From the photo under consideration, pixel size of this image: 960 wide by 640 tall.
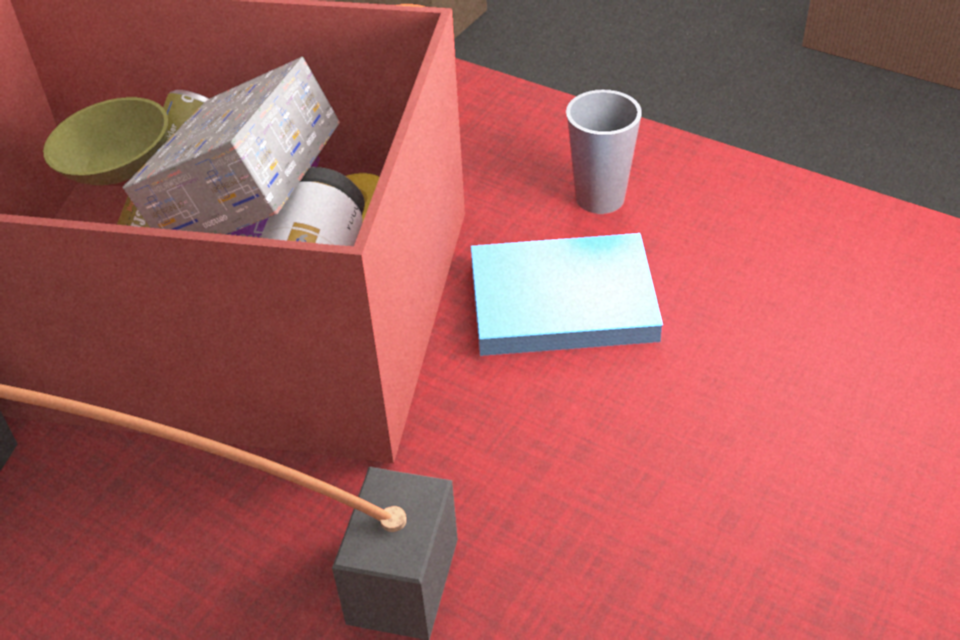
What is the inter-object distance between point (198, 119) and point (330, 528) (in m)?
0.332

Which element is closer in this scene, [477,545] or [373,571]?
[373,571]

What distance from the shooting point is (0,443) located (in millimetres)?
904

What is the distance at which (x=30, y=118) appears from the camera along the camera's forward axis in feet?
3.476

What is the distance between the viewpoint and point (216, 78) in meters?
1.031

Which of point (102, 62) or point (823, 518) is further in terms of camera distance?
point (102, 62)

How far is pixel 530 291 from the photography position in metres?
0.997

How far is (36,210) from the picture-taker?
1.085 metres

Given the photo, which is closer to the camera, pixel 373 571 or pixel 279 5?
pixel 373 571

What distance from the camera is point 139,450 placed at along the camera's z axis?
92.1 centimetres

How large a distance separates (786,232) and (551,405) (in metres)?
0.302

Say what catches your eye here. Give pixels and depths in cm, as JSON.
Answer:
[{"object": "box", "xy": [564, 295], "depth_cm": 99.2}, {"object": "bowl", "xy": [107, 141], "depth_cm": 96.5}]

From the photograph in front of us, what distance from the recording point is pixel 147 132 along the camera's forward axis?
95.9 cm

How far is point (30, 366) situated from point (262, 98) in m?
0.276

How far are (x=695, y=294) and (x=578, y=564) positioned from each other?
297 mm

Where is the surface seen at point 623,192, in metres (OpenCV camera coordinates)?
(0.135, -0.120, 1.091)

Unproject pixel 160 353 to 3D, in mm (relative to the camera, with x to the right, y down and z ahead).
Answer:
(-236, 25, 852)

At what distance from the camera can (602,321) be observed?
96.8 cm
